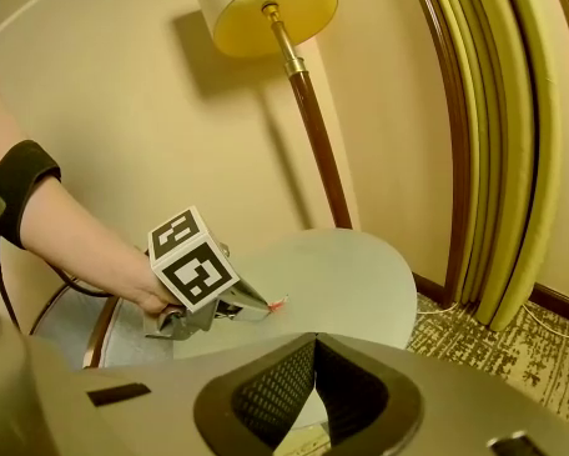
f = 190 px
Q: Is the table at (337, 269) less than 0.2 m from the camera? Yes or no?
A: no
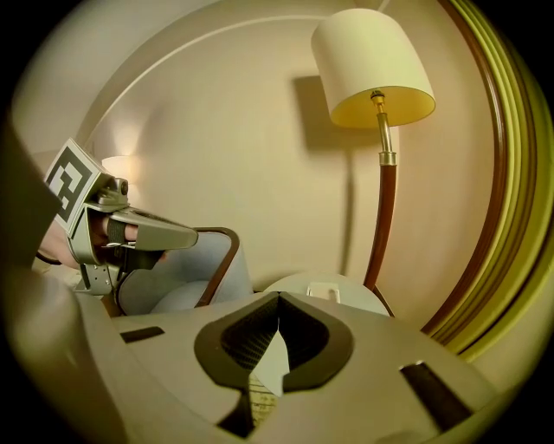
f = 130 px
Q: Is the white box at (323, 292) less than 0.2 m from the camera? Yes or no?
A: no
